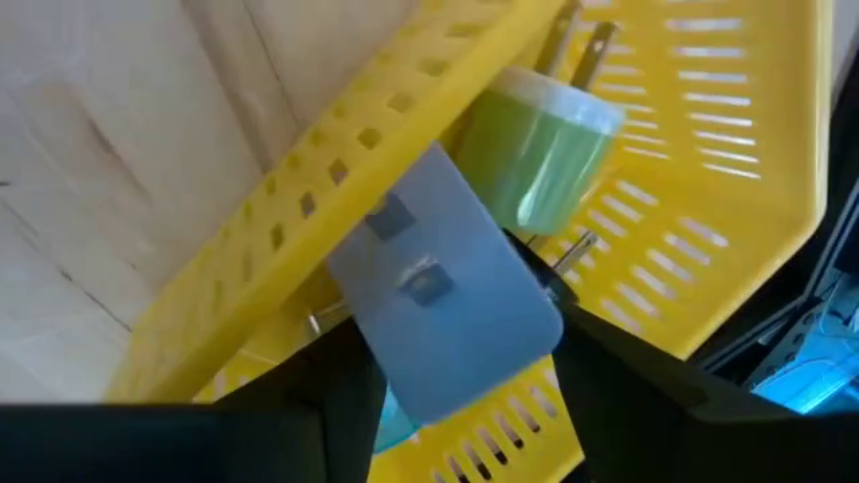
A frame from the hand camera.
### the move, not forward, that aims the claw at the green plug-like block (metres)?
Right by 0.015 meters and up by 0.041 meters.

### What's the hand-relative offset to the yellow basket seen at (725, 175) (metres)?
Right by 0.070 meters, up by 0.032 meters and forward by 0.022 meters.

### Let me know the depth of the green plug-like block. In metres, please.
About 0.097 meters.

